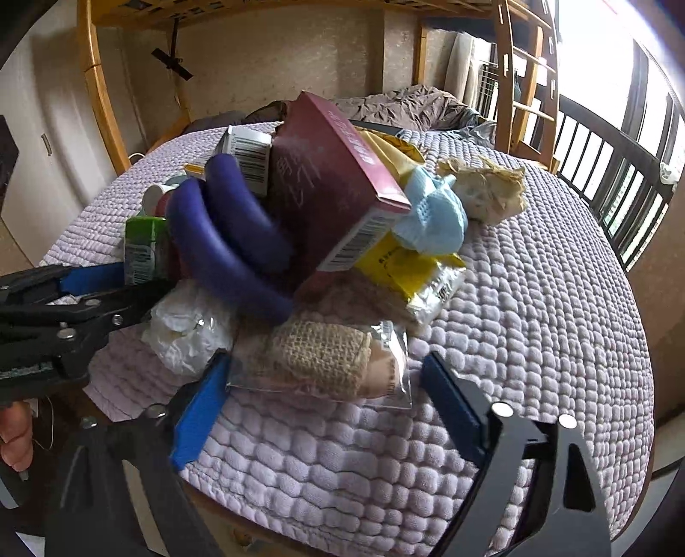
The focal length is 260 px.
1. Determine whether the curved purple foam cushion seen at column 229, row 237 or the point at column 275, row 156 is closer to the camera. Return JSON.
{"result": "curved purple foam cushion seen at column 229, row 237"}
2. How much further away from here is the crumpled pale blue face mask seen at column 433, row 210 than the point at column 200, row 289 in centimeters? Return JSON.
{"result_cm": 2.3}
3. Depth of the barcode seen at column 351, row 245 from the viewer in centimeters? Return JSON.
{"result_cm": 11.7}
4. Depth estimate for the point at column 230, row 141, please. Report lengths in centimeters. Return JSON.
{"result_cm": 13.4}
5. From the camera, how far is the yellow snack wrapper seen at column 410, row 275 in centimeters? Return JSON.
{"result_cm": 15.0}
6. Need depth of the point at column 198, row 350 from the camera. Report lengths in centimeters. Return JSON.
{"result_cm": 10.5}
